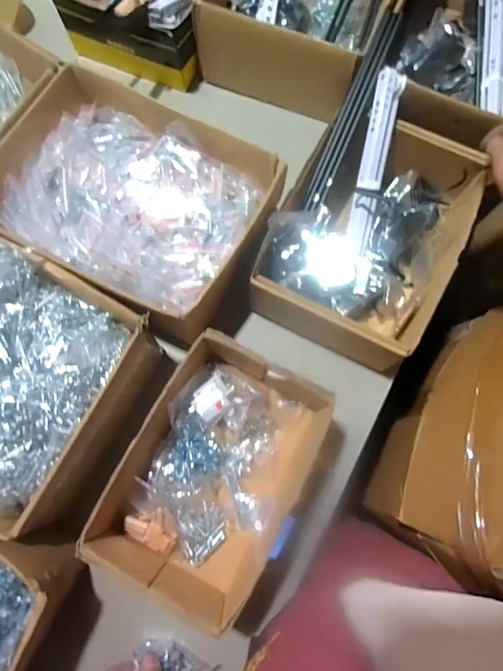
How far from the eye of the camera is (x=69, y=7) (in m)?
0.609

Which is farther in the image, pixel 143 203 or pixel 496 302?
pixel 496 302

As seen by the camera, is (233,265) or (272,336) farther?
(272,336)

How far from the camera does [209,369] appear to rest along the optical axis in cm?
51.8

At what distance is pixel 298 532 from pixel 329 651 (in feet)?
0.518

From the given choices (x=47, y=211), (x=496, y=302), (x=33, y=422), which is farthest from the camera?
(x=496, y=302)

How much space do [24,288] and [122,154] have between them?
0.221 m

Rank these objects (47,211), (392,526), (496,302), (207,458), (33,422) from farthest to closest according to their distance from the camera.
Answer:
(496,302), (392,526), (47,211), (207,458), (33,422)

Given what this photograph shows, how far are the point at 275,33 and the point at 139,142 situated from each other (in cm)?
24.6

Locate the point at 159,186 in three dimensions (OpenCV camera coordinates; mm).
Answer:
(-121, -195, 543)

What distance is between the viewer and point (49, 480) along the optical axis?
0.420 m

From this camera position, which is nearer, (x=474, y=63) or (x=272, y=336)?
(x=272, y=336)

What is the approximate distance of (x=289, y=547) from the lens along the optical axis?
50.9 cm

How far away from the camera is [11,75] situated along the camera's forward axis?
0.623 m

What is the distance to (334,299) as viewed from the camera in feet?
1.842

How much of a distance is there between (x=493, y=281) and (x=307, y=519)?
1.668 ft

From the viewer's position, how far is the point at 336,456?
1.783ft

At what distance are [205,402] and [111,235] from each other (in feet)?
0.770

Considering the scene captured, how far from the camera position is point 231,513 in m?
0.482

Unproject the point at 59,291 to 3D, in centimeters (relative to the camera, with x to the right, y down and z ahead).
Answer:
(-22.3, -5.0, 48.1)

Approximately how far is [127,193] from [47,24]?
0.526m

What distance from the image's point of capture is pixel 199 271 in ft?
1.732

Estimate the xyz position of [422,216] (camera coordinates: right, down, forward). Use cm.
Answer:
(21.5, -15.0, 52.1)
